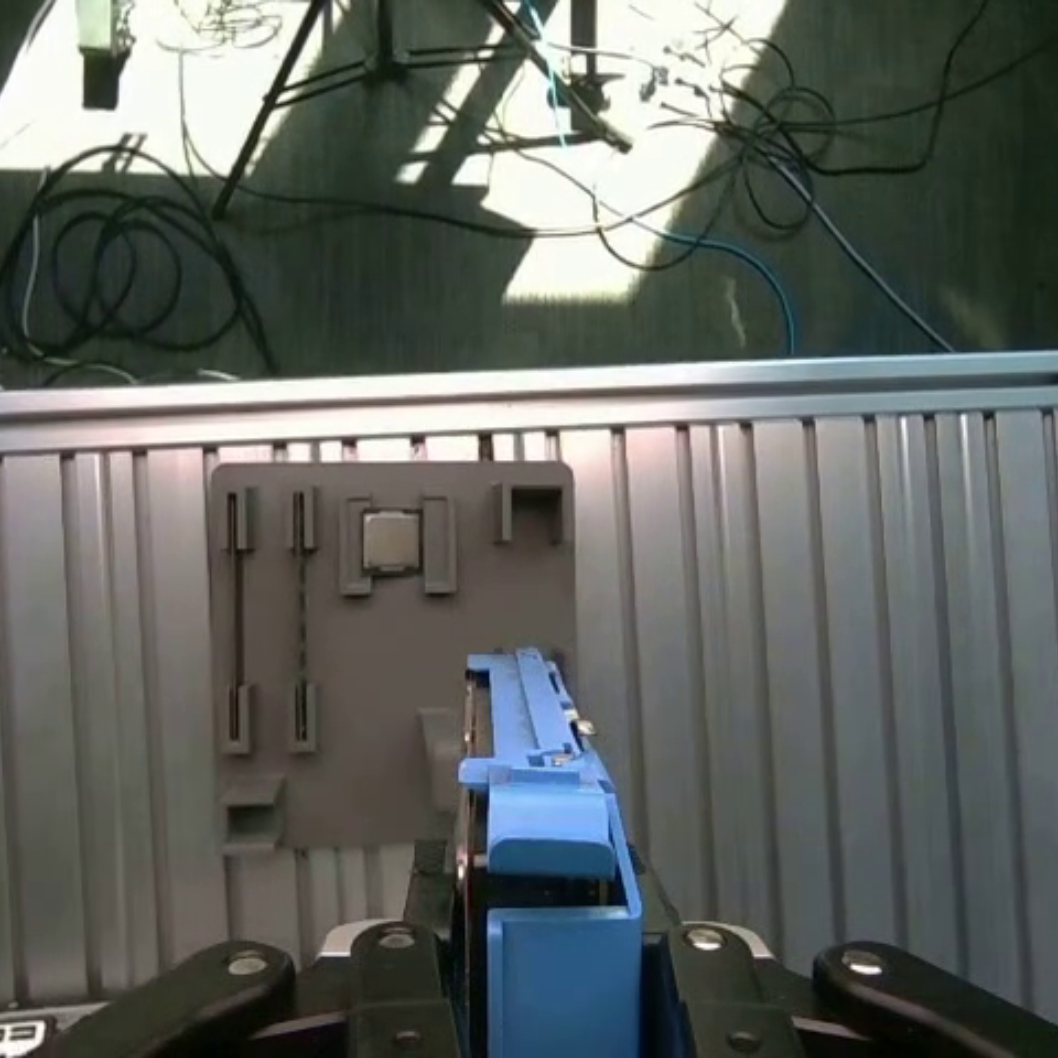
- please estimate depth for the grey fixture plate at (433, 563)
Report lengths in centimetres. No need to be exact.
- Looks like 50 cm.
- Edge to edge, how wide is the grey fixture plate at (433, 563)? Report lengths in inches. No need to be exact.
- Somewhere near 8 in.
